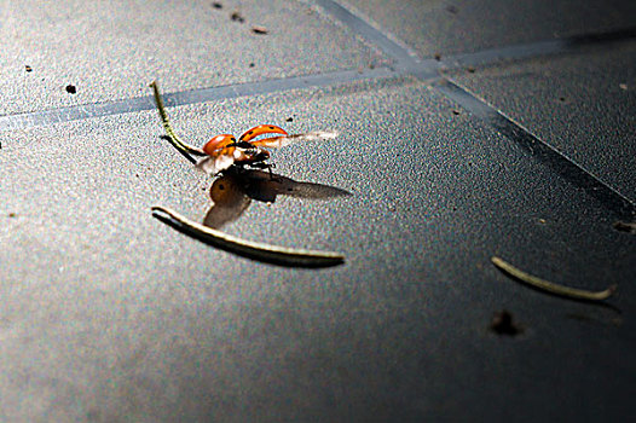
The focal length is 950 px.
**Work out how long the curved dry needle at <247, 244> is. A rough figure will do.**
20 millimetres

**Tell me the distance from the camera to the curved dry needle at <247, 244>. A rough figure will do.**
97 millimetres

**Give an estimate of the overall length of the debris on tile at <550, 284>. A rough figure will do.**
12 millimetres

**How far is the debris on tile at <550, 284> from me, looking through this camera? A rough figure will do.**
95 millimetres

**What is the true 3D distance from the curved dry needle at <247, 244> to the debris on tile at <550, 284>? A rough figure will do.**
31 millimetres

